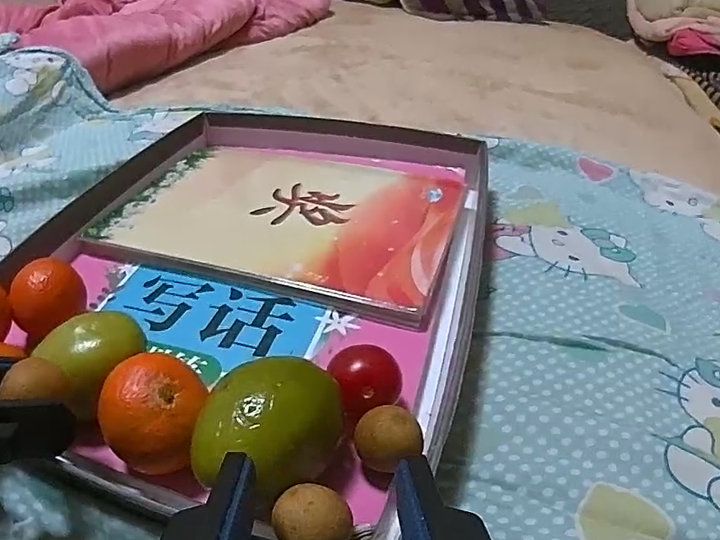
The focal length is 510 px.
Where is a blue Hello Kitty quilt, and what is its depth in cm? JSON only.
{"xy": [680, 407], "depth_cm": 18.1}
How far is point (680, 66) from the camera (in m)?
1.028
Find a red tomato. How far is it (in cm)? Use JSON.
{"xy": [370, 377], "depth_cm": 17.5}
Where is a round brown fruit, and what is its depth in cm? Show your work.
Pixel: (388, 433)
Edge pixels: (359, 455), (415, 419)
Size in the image = √((415 - 359)² + (455 - 419)²) = 67 px
Physical size ≈ 2.2 cm
Distance = focal length × physical size / size in the image = 510 × 2.2 / 67 = 16.7 cm
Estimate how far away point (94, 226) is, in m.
0.281
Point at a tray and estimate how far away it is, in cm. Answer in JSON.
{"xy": [433, 351], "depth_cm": 21.5}
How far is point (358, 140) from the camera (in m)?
0.353
